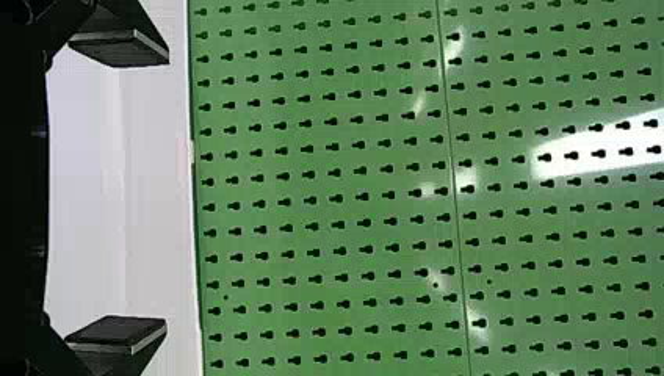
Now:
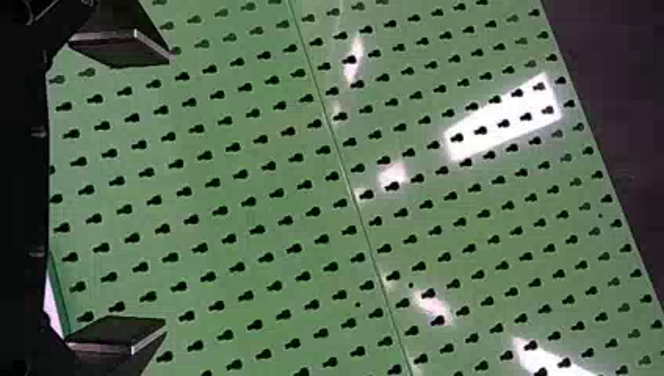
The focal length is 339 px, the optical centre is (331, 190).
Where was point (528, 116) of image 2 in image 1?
[629, 151]
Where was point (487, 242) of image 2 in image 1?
[551, 263]
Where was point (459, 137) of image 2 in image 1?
[547, 157]
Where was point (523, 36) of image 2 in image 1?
[648, 67]
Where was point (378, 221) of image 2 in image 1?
[449, 217]
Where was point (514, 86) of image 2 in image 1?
[622, 118]
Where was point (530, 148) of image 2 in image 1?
[622, 183]
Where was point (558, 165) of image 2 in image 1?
[649, 208]
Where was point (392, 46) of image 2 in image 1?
[504, 55]
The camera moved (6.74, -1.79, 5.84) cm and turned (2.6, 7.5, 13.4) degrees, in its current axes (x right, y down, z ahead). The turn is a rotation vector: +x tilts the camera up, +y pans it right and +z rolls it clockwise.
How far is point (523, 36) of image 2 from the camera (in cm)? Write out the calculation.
Same point in image 1: (648, 67)
Lens distortion: small
Without the rotation = (648, 67) rotated by (-2.6, -7.5, -13.4) degrees = (539, 38)
Disparity in x = 539 - 523 = 16 px
Pixels from centre = 539 - 331 = 208 px
Depth = (focal length * move right - pixels from centre * move ahead) / disparity = (339 * 6.74 - 208 * 5.84) / 16 = (2284.86 - 1214.72) / 16 = 1070.14 / 16 = 66.9 cm
